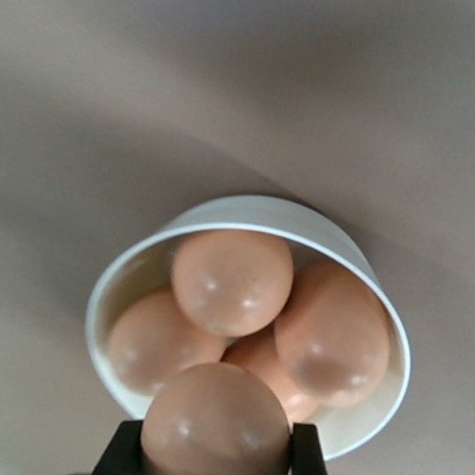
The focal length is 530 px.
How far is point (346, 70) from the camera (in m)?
0.176
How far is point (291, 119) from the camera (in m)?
0.187
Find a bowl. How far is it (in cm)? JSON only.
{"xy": [399, 365], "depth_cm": 18.3}
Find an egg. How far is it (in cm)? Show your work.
Position in the image: (216, 442)
Edge pixels: (142, 447), (288, 447)
Size in the image = 288 - 142 = 146 px
True size ≈ 3.9 cm
Distance = focal length × true size / size in the image = 530 × 3.9 / 146 = 14.2 cm
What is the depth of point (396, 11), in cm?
16.4
